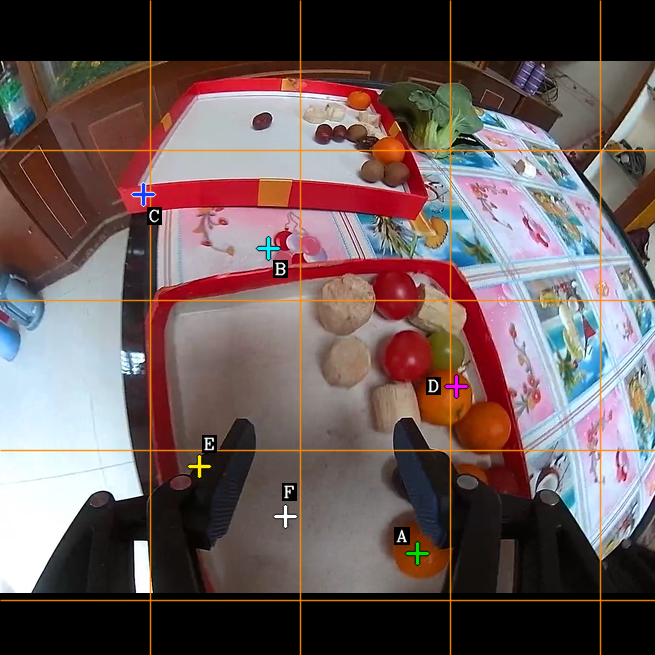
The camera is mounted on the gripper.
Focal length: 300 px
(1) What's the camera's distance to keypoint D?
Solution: It's about 155 millimeters away.
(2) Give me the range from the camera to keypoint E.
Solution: That's 79 millimeters.
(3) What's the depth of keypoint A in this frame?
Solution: The depth is 116 millimeters.
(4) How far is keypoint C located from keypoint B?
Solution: About 119 millimeters.
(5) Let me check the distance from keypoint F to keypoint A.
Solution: Straight line: 76 millimeters.
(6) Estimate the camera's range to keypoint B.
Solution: Approximately 216 millimeters.
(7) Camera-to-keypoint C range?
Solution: Maybe 191 millimeters.
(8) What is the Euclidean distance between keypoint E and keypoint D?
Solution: About 137 millimeters.
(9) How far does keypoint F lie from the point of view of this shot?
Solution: It's about 138 millimeters away.
